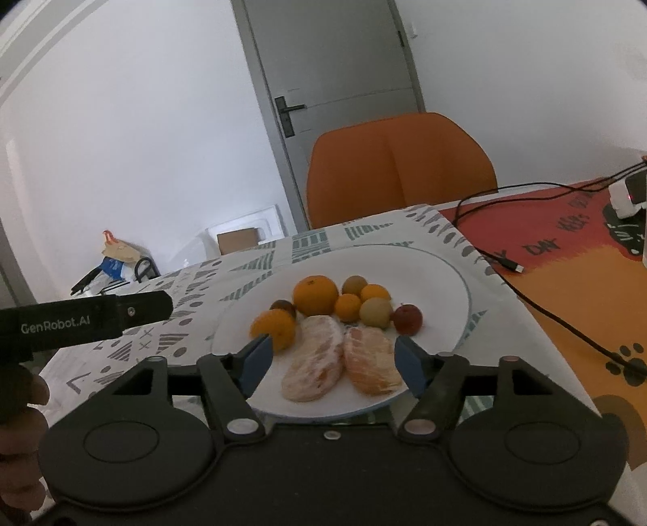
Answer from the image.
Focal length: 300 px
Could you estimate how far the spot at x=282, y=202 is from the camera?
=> 1724 mm
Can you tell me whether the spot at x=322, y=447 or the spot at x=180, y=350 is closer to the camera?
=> the spot at x=322, y=447
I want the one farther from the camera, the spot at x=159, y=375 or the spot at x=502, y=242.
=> the spot at x=502, y=242
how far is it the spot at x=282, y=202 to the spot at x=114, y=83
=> 1444 mm
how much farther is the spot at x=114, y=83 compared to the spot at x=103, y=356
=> 964 mm
